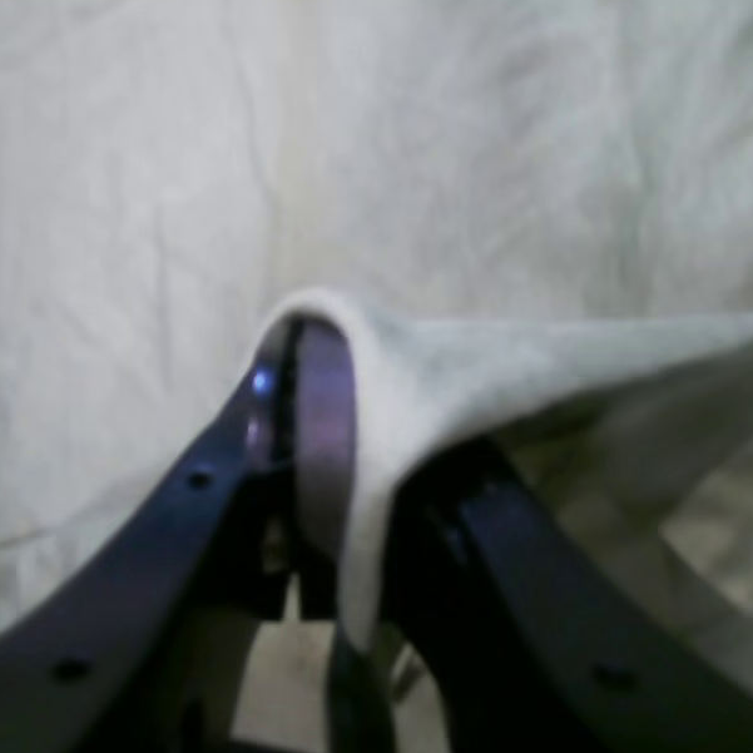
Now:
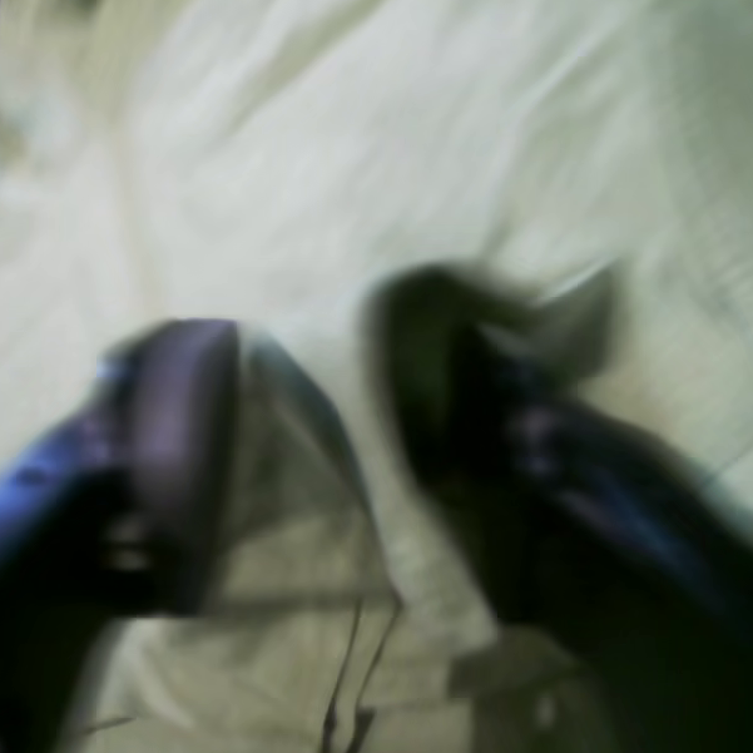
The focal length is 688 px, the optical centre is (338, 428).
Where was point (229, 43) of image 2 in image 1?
out of view
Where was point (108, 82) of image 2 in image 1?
out of view
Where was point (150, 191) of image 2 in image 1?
out of view
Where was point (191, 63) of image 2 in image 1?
out of view
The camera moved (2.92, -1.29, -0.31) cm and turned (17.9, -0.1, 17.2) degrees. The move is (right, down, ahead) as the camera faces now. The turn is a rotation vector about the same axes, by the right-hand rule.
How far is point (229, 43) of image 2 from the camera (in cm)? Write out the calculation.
Match in image 1: out of view, so can't triangulate
Estimated depth ≈ 27.6 cm
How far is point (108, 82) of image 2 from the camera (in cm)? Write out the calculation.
Match in image 1: out of view, so can't triangulate
Estimated depth ≈ 32.0 cm
